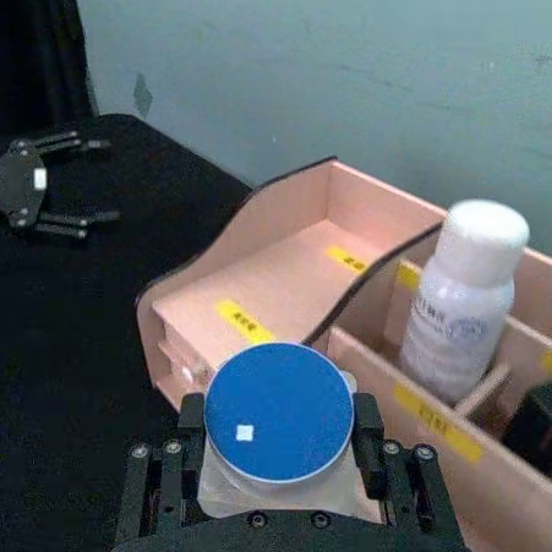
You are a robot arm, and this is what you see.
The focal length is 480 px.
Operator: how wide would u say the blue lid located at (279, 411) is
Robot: 4.5 centimeters.
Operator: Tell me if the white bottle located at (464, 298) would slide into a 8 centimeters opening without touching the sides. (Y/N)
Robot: Y.
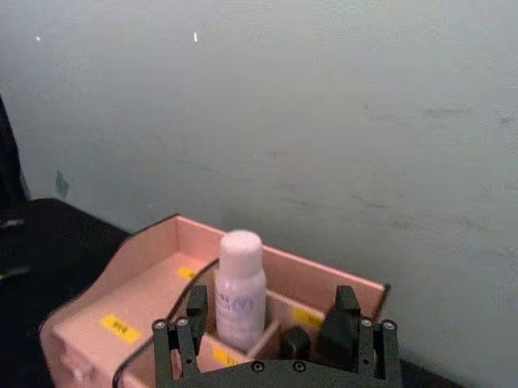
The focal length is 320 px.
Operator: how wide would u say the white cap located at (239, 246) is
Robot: 3.3 centimeters.
